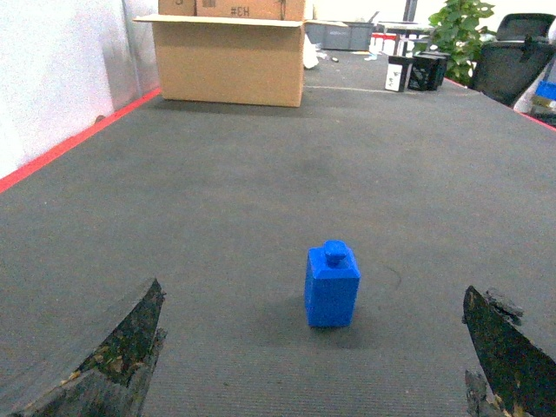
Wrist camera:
Operator: Depth of the spot at (76,321) from the viewer?
Robot: 35.9 centimetres
Operator: Depth reading at the spot at (133,228)?
Robot: 50.8 centimetres
Operator: How far away from the viewer does the spot at (516,402) sit?
Robot: 8.1 centimetres
Operator: How much depth separates the spot at (179,332) from the spot at (146,238)?
Robot: 13.5 centimetres
Operator: How much more distant than the spot at (6,201) is the spot at (320,141)?
Robot: 30.7 centimetres
Operator: Please estimate how far the spot at (179,332) lies from the spot at (76,321).
Robot: 10.8 centimetres
